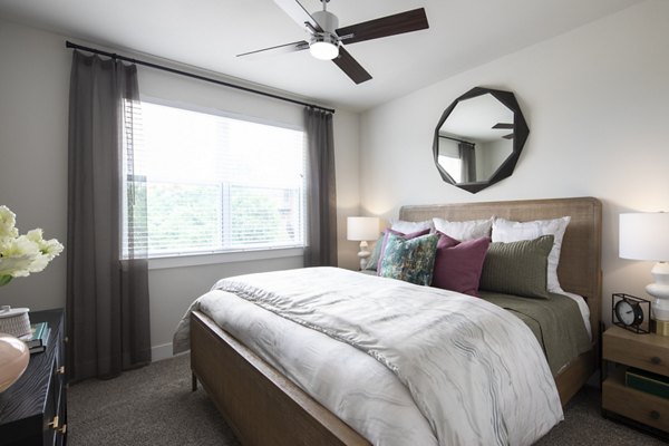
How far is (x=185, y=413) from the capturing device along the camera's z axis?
2041 mm

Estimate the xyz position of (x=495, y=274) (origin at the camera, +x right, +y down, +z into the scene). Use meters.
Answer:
(1.10, 0.36, 2.18)

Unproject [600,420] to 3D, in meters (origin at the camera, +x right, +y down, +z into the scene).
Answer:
(1.57, 1.17, 1.89)

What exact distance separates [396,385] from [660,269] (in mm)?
1934

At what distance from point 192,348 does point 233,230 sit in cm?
131

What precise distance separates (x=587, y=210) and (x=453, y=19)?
1.65 m

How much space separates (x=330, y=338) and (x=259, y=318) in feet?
1.62

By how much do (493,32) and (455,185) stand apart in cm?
130

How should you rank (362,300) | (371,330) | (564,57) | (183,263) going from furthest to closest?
(183,263), (564,57), (362,300), (371,330)

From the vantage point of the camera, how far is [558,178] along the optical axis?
248cm

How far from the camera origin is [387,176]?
3910 millimetres

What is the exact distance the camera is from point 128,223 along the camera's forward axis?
2.63 metres

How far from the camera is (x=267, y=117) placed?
349cm

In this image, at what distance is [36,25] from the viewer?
91.2 inches

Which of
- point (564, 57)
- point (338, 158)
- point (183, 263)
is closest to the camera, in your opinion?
point (564, 57)

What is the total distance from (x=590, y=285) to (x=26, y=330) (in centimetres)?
323

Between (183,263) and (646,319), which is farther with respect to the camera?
(183,263)

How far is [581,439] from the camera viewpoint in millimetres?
1728

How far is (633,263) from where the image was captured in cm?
213

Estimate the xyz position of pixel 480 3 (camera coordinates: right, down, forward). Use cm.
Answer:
(95, -143, 208)

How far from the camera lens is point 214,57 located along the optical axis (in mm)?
2793

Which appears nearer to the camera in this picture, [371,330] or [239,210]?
[371,330]

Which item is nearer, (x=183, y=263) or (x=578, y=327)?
(x=578, y=327)
